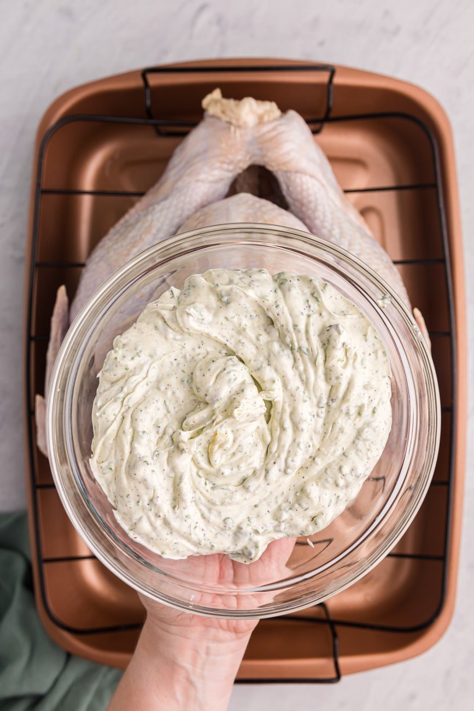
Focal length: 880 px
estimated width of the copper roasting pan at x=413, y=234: 31 cm
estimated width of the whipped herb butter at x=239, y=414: 16 cm
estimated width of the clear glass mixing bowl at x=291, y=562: 22 cm
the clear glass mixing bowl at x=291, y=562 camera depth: 51 cm
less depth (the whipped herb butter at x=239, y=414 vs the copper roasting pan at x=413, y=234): the whipped herb butter
